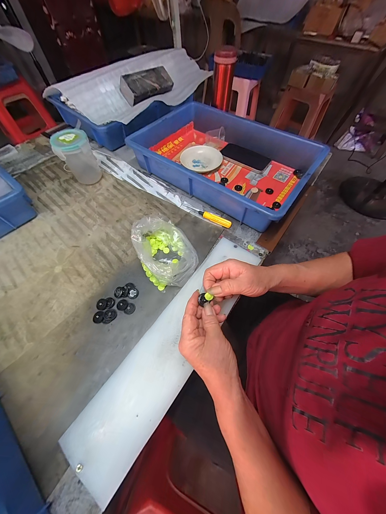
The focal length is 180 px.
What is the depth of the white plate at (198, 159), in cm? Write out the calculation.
Edges: (179, 159), (223, 159)
True size across the view ≈ 12.8 cm
Apparent size = 223 - 179 = 44 px
Distance from the camera = focal length · true size / apparent size = 180 · 12.8 / 44 = 52.4 cm
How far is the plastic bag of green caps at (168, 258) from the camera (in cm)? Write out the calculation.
Edges: (146, 216), (181, 287)
True size across the view ≈ 15.8 cm
Apparent size = √((181 - 146)² + (287 - 216)²) = 79 px
Distance from the camera = focal length · true size / apparent size = 180 · 15.8 / 79 = 36.0 cm
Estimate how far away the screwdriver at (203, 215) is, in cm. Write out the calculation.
Edges: (182, 205), (231, 226)
True size across the view ≈ 12.8 cm
Apparent size = √((231 - 182)² + (226 - 205)²) = 53 px
Distance from the camera = focal length · true size / apparent size = 180 · 12.8 / 53 = 43.5 cm
